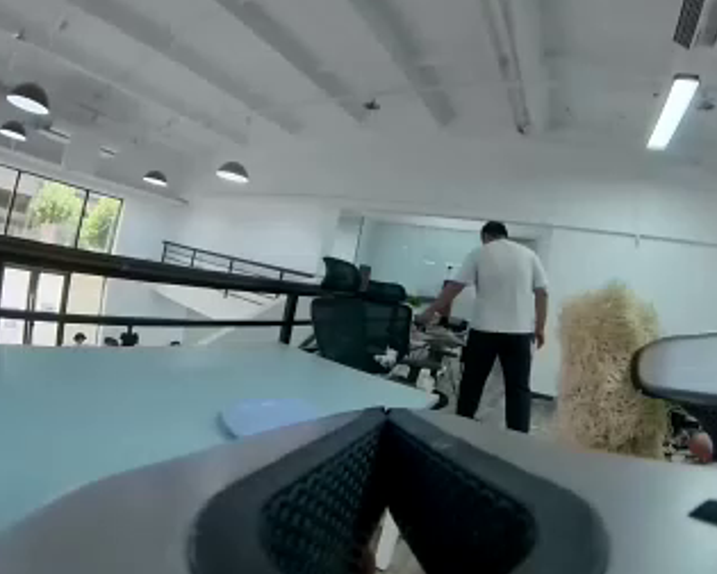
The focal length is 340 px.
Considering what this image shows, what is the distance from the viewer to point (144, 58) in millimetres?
3923

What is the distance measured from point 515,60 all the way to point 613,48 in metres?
0.966

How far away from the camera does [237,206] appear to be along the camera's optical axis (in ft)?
21.322

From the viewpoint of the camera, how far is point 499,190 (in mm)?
4288

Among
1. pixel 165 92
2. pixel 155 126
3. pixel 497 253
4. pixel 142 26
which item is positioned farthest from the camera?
pixel 155 126

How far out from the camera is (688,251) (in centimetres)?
312.1

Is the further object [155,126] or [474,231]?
[155,126]

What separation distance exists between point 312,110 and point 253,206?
2227 mm

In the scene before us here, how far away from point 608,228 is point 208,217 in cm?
705.9

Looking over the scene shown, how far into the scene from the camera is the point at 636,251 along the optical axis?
346.1 cm

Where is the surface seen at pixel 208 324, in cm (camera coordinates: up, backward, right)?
(-17.8, -149.8, -67.4)

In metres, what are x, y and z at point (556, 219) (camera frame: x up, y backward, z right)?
(0.817, -3.930, 2.542)

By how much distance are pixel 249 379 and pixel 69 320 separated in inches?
26.85

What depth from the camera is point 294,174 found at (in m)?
5.904

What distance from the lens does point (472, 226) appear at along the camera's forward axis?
4.681 m

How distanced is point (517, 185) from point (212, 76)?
4645mm

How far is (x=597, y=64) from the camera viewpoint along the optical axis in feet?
8.215

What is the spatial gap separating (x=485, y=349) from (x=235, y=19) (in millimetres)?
4159

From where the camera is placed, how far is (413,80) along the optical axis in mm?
3619

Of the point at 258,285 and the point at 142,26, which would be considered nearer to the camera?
the point at 258,285

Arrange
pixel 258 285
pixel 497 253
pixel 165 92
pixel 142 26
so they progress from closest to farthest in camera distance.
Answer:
pixel 258 285 → pixel 497 253 → pixel 142 26 → pixel 165 92

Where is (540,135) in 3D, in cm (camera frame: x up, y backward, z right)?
(204.5, -404.1, 251.0)

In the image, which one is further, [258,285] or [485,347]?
[485,347]
